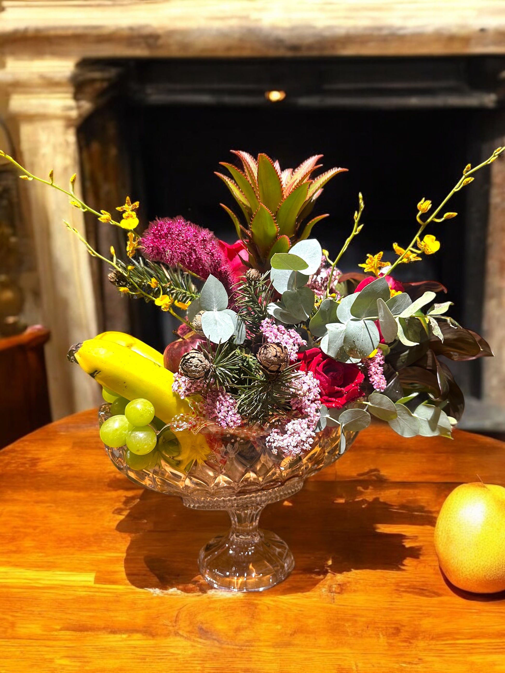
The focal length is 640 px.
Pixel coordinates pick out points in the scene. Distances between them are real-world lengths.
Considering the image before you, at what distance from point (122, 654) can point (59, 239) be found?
5.05 ft

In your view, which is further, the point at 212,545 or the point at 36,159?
the point at 36,159

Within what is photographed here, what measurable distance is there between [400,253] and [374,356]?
12cm

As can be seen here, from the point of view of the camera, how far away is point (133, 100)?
1.87m

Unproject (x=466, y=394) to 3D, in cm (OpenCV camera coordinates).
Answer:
(69, 19, 207)

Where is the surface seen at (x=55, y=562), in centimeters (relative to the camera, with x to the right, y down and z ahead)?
(-22, 25, 71)

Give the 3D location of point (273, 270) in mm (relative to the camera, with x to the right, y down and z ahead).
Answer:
(19, -61, 583)

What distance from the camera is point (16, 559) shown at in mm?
719

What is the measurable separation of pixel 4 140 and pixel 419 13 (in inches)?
47.8

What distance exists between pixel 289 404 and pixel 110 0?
1.59m

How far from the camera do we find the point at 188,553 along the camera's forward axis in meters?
0.72

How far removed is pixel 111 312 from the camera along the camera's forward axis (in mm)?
2008

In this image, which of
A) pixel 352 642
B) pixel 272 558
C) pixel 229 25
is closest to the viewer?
pixel 352 642

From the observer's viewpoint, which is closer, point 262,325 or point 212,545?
point 262,325

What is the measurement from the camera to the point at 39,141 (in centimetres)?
184

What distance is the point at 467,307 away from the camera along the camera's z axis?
201 cm

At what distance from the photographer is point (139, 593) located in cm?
65

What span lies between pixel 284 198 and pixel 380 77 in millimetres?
1347

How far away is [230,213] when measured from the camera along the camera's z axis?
67 centimetres

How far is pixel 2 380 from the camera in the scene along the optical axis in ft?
5.84

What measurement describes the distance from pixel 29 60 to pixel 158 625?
5.47 feet

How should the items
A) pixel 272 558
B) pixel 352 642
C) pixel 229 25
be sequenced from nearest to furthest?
1. pixel 352 642
2. pixel 272 558
3. pixel 229 25
